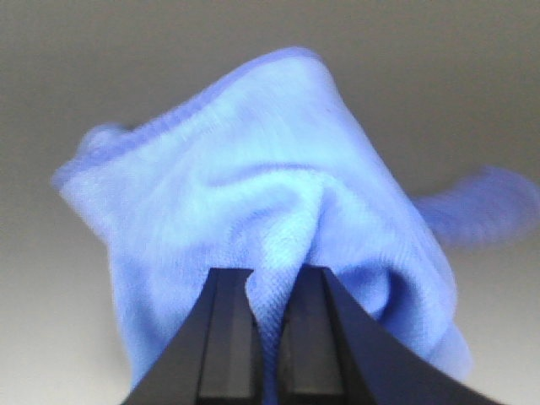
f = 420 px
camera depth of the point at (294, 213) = 12.2 centimeters
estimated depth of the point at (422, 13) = 19.9 centimeters
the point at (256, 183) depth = 14.0 centimeters
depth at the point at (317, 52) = 19.2 centimeters
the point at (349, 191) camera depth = 13.7 centimeters
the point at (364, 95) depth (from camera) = 17.4 centimeters
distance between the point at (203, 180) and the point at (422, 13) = 13.3 centimeters
